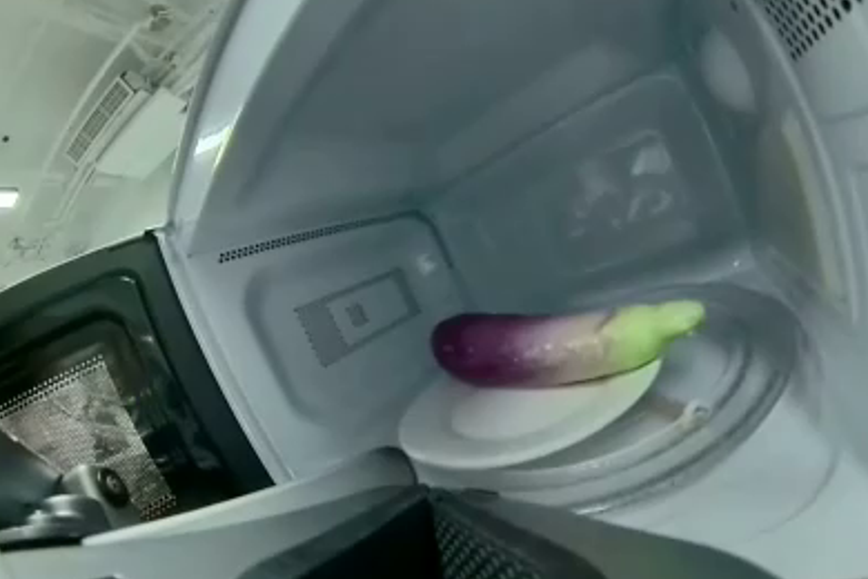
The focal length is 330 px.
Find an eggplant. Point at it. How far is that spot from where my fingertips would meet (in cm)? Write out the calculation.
Where the fingertips would meet: at (407, 476), depth ≈ 10.7 cm
Eggplant: at (492, 350), depth ≈ 17.8 cm
Forward = object depth - fingertip depth = 17.8 - 10.7 = 7.1 cm
Right of the fingertips ≈ 4.2 cm
Down from the fingertips ≈ -3.5 cm
Straight-line distance = sqrt(forward^2 + right^2 + down^2) = sqrt(7.1^2 + 4.2^2 + (-3.5)^2) = 9.0 cm
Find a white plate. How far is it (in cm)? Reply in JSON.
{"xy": [457, 426], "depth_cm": 17.0}
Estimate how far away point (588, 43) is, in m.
0.153
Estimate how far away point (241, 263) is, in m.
0.211
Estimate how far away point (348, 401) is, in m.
0.259
